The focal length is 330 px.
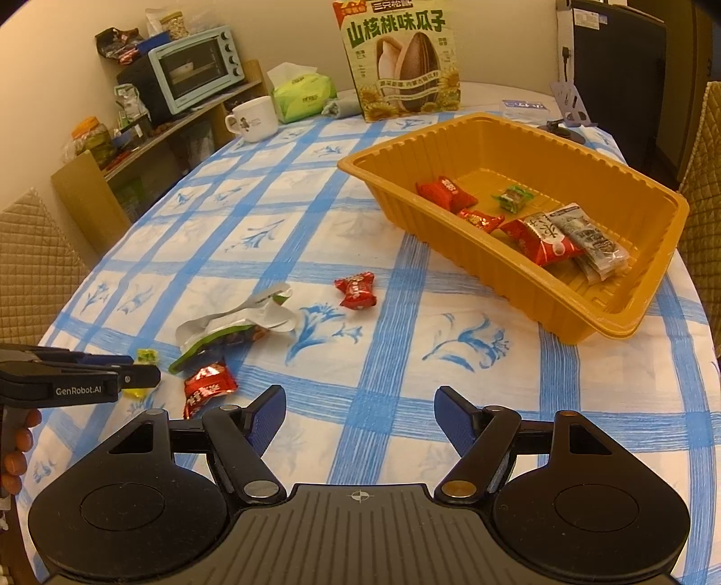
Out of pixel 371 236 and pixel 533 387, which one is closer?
pixel 533 387

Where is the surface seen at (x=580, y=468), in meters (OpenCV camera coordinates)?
(0.048, 0.034, 0.056)

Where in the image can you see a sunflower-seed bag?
[400, 62]

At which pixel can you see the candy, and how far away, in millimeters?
(147, 356), 259 millimeters

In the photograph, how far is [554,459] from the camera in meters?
0.061

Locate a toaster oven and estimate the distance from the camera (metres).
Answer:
[198, 67], 0.987 metres

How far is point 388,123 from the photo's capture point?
0.538 meters

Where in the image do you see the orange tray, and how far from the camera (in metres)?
(639, 310), 0.135 metres

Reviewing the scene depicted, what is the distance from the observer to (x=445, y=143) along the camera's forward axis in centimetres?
33.5

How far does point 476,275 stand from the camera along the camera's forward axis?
254mm

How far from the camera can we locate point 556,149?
28.3 cm

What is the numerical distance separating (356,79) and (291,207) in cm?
30.3

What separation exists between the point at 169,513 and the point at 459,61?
1.357 meters

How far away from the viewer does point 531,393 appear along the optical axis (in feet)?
0.619

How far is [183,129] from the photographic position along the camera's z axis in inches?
45.35

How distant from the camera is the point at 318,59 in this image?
1102 mm

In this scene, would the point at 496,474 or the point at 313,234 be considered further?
the point at 313,234

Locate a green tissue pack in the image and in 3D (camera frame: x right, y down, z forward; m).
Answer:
(302, 94), at (-0.128, -0.483, 0.630)

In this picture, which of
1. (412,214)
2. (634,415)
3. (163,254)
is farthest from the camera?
(163,254)

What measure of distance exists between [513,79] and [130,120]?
1.445 metres

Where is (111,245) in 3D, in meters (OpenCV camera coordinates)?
(-0.871, -0.233, 0.932)

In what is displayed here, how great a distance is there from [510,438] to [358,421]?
0.454 ft

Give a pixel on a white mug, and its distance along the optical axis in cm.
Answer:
[253, 119], 57.5 cm
